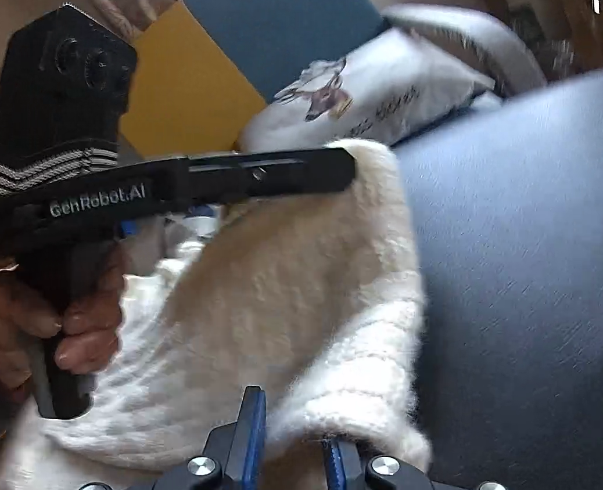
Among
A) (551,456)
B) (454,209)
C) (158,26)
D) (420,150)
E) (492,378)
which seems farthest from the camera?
(158,26)

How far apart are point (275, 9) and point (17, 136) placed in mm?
836

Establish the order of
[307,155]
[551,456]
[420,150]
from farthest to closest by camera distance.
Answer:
[420,150] → [307,155] → [551,456]

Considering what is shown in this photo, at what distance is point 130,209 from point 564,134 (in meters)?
0.227

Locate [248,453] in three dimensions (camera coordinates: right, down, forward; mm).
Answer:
(-13, 51, 77)

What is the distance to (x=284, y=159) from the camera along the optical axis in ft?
0.447

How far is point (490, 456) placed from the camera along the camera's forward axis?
0.090 m

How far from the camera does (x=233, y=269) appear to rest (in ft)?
0.539

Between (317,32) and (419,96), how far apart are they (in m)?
0.344

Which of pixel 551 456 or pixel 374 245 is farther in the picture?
pixel 374 245

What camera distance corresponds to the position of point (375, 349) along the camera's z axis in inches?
4.53

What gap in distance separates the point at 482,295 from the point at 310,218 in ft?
0.262

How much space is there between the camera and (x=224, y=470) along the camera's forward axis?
2.72 inches

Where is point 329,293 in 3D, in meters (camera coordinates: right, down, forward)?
(0.011, 0.020, 0.144)

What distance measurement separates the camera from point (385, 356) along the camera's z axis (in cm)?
11.3

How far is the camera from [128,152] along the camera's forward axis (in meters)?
0.928

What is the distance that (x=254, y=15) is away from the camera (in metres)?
0.744

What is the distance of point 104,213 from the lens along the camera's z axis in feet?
0.340

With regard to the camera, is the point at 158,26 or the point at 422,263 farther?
the point at 158,26

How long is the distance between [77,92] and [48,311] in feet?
0.322

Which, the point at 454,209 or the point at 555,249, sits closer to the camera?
the point at 555,249

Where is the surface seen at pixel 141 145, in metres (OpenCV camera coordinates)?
(-0.445, -0.298, 0.921)

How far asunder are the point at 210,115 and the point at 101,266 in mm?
821
